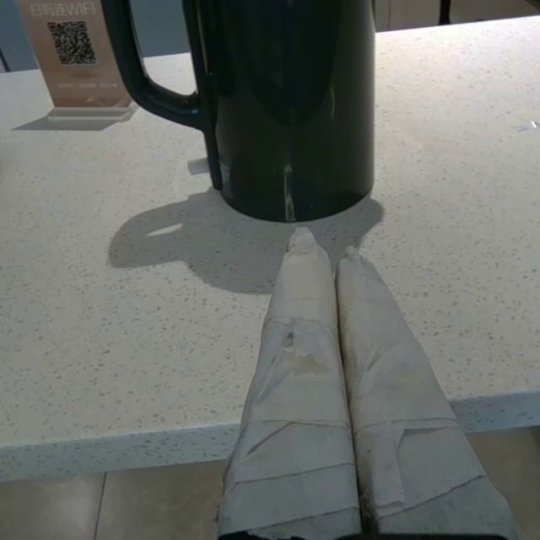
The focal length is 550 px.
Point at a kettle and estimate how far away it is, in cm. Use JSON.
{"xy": [292, 102], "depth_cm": 37.8}
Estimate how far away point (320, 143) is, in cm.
40.1
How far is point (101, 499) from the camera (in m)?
1.187
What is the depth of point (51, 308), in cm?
39.1
